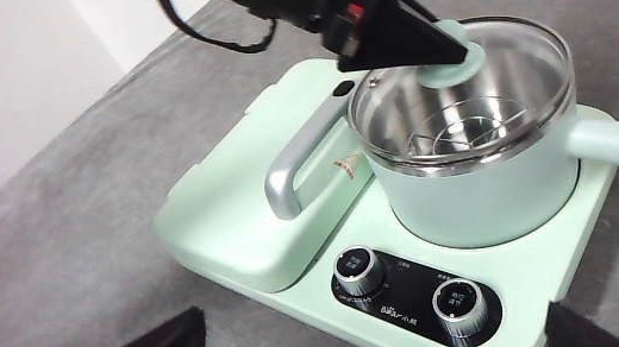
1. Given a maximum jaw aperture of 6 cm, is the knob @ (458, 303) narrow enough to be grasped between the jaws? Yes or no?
yes
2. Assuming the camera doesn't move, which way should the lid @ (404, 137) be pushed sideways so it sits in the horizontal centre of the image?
left
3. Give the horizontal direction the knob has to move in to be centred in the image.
left
